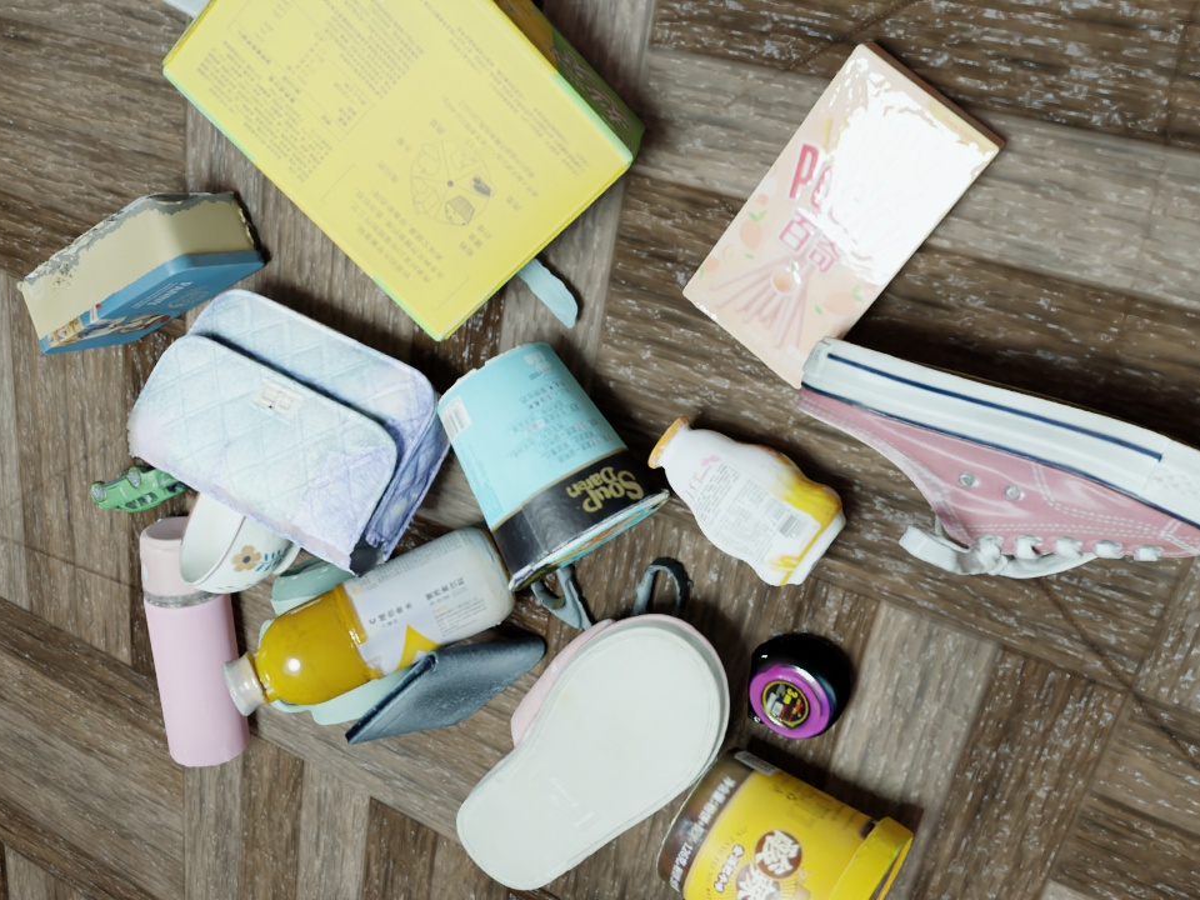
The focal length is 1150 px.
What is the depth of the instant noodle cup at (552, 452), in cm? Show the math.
Endpoints: (488, 360), (597, 548)
Physical span ≈ 12.9 cm
Span in the image = √((597 − 488)² + (548 − 360)²) = 217 px
Distance = focal length × physical span / span in the image = 1150 × 12.9 / 217 = 68.4 cm
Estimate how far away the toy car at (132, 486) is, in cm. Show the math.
Endpoints: (88, 493), (187, 486)
Physical span ≈ 7.8 cm
Span in the image = √((187 − 88)² + (493 − 486)²) = 99 px
Distance = focal length × physical span / span in the image = 1150 × 7.8 / 99 = 90.6 cm
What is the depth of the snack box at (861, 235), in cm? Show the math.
Endpoints: (935, 91), (745, 347)
Physical span ≈ 16.3 cm
Span in the image = √((935 − 745)² + (347 − 91)²) = 319 px
Distance = focal length × physical span / span in the image = 1150 × 16.3 / 319 = 58.8 cm
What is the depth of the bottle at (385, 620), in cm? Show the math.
Endpoints: (230, 693), (502, 565)
Physical span ≈ 19.5 cm
Span in the image = √((502 − 230)² + (693 − 565)²) = 301 px
Distance = focal length × physical span / span in the image = 1150 × 19.5 / 301 = 74.5 cm
